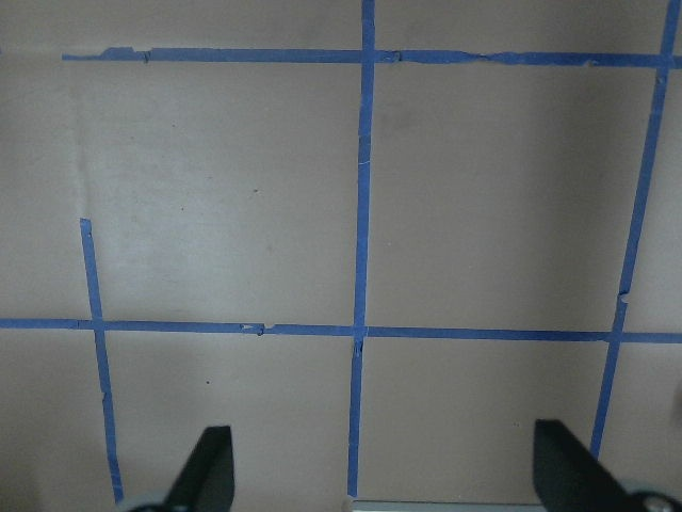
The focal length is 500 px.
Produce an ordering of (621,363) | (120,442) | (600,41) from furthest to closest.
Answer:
(120,442), (621,363), (600,41)

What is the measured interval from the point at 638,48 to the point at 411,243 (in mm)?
239

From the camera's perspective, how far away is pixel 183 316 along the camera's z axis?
1.534ft

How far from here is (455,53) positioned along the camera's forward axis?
1.306 ft

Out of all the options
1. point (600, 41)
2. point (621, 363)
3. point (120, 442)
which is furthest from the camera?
point (120, 442)

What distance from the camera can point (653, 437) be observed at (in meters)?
0.494

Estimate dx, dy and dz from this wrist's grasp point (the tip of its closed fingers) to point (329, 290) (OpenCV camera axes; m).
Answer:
(-0.024, -0.026, 0.298)

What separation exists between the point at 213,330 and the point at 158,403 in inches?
4.01

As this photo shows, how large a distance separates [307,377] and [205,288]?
13.0 cm

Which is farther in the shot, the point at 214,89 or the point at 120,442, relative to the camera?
the point at 120,442

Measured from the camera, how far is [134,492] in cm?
52.6

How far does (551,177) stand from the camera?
0.424 metres

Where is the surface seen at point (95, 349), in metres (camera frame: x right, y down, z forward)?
(-0.240, 0.090, 0.479)

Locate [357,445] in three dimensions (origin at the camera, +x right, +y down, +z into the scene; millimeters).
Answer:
(14, 192, 504)

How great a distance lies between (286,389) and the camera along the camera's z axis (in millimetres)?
487

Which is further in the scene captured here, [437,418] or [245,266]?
[437,418]

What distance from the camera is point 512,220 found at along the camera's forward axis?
0.435 metres

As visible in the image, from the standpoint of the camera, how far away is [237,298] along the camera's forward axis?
18.17 inches

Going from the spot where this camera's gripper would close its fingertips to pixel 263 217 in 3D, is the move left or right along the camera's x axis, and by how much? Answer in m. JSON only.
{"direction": "left", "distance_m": 0.082}

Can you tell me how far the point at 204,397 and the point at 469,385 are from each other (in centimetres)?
26.1

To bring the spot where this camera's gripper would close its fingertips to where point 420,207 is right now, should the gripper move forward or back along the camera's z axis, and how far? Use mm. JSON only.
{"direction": "forward", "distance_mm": 274}

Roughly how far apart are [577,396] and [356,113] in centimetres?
34.2

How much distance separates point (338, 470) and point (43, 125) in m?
0.427

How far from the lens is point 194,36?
399mm

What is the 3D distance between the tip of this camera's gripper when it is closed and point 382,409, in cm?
34.5

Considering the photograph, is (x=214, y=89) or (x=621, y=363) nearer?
(x=214, y=89)

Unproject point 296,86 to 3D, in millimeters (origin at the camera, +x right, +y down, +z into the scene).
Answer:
(-38, -139, 408)
